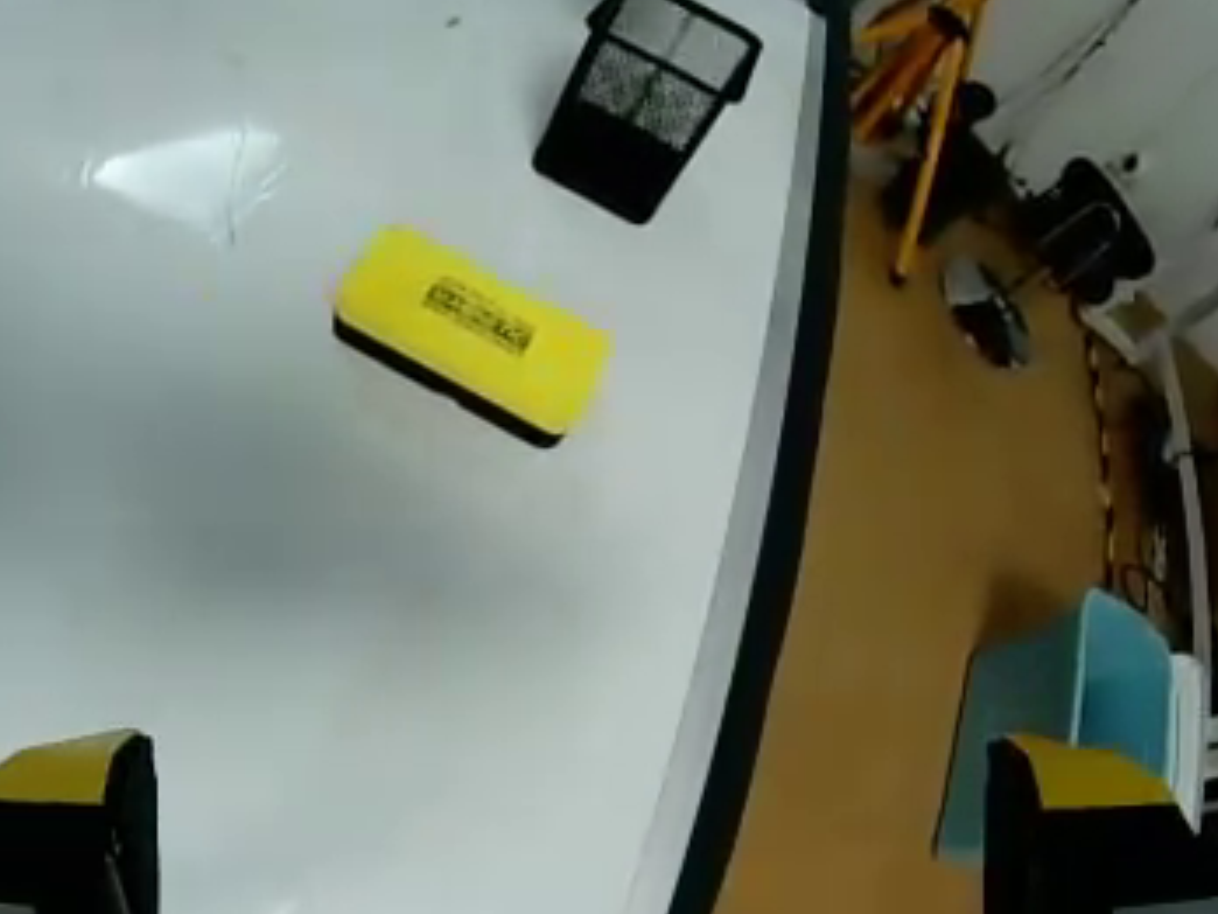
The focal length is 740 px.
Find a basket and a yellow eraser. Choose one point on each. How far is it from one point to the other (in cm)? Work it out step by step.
Basket: pixel (659, 71), depth ≈ 30.1 cm
Yellow eraser: pixel (425, 309), depth ≈ 29.0 cm
Difference in the image plane ≈ 14.9 cm
Depth difference = 30.1 − 29.0 = 1.1 cm
Distance = √(difference in the image plane² + depth difference²) = √(14.9² + 1.1²) = 14.9 cm
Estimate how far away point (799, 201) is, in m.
0.446
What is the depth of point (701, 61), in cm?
35.2
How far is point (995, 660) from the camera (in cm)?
122.2
